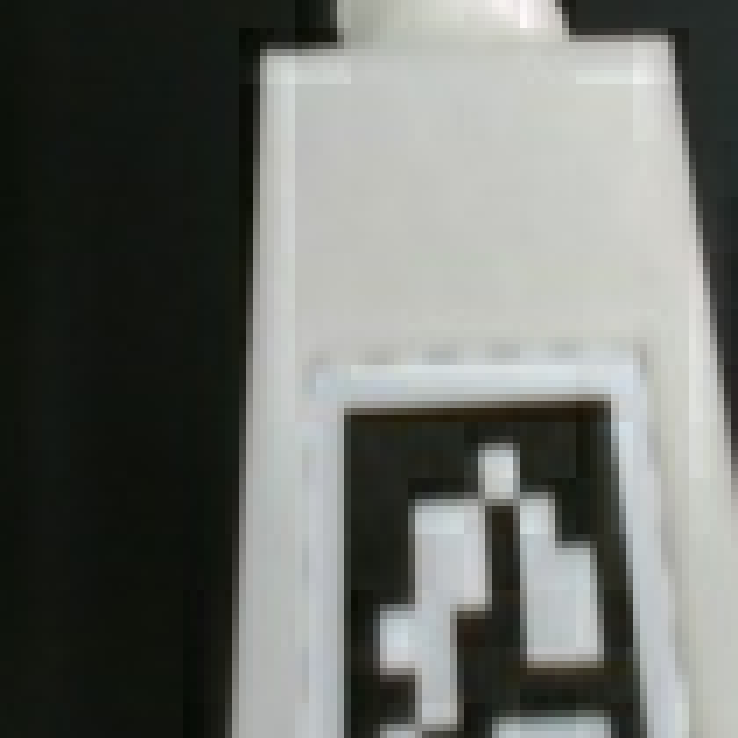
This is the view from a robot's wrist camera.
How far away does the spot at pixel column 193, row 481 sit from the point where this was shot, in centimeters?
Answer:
17.5
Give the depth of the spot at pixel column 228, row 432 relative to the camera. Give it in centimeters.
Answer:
17.6
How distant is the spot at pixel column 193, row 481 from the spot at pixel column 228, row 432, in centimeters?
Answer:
0.7
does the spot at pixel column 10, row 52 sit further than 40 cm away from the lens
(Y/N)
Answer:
N
